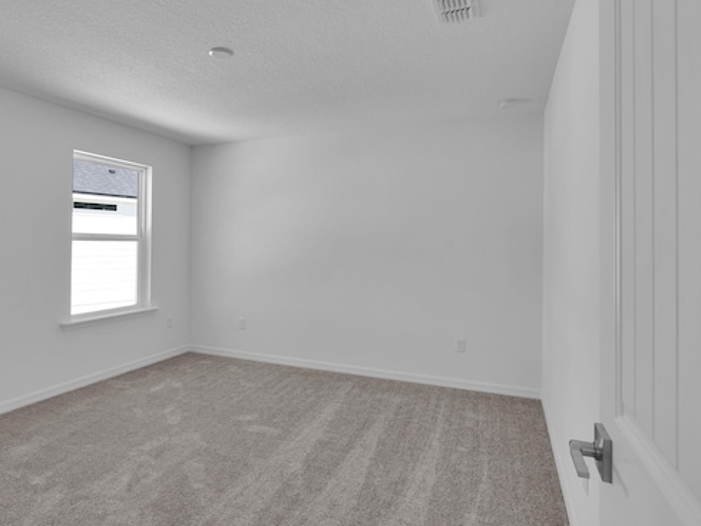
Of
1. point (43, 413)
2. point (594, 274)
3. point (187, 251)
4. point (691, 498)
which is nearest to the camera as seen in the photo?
point (691, 498)

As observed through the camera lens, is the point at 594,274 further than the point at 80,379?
No

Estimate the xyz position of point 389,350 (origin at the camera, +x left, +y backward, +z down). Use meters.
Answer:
(-0.37, -4.18, 0.86)

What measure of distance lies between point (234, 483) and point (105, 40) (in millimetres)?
2566

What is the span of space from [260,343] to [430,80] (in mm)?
3196

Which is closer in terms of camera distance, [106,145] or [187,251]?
[106,145]

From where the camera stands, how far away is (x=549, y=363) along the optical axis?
3116 mm

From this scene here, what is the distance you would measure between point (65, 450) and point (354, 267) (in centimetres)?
275

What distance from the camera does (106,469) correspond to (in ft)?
7.72

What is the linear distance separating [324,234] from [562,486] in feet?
9.56

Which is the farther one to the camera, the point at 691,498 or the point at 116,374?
the point at 116,374

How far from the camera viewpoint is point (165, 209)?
15.0ft

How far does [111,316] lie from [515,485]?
3.62m

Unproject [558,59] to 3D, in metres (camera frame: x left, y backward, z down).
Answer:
(-1.27, -2.61, -1.25)

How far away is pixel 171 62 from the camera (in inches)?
102

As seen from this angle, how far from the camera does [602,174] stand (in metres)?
0.86

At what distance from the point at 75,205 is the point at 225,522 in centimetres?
314

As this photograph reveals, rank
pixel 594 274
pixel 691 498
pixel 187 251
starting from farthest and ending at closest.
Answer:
pixel 187 251 → pixel 594 274 → pixel 691 498

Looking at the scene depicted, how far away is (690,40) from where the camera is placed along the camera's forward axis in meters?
0.49

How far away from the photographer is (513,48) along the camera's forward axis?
97.1 inches

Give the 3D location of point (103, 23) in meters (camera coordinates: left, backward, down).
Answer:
(1.29, -2.12, -1.26)

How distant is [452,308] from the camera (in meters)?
3.97

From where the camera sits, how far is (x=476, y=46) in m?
2.45
